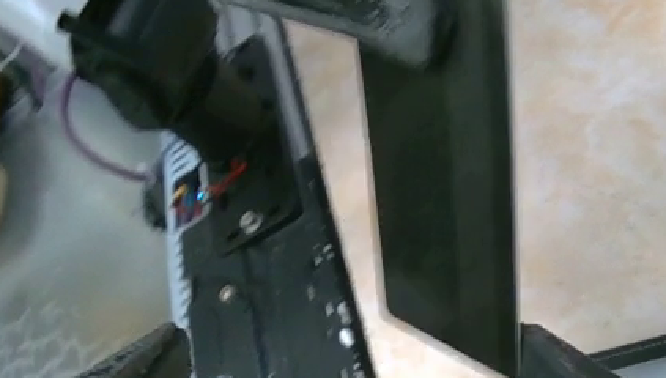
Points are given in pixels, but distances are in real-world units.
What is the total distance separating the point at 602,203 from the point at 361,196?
152 millimetres

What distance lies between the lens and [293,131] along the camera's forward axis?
1.627 ft

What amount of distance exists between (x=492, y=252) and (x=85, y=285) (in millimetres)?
474

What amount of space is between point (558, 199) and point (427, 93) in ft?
0.75

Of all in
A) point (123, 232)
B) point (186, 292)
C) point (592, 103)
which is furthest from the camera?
point (123, 232)

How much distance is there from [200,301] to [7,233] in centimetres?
30.2

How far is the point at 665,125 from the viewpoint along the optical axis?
0.33 metres

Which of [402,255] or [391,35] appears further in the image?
[402,255]

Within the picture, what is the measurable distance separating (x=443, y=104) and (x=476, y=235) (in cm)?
2.7

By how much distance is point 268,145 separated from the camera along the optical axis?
1.619 feet

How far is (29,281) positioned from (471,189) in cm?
54.8

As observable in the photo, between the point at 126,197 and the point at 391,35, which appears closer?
the point at 391,35

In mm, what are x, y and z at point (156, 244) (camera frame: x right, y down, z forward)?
(-132, 43, 519)

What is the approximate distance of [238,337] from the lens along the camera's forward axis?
1.376 feet

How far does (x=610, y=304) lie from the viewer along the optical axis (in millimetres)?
303

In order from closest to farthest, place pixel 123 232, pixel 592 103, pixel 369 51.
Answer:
pixel 369 51
pixel 592 103
pixel 123 232

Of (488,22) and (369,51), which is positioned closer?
(488,22)

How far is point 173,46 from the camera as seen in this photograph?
1.389 ft

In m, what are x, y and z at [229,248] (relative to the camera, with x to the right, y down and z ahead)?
(-0.069, 0.040, 0.462)

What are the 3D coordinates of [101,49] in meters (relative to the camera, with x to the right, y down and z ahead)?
(-0.133, -0.080, 0.408)

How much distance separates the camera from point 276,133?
0.50 meters

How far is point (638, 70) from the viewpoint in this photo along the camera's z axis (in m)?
0.36

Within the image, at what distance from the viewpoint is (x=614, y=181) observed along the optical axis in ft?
1.09
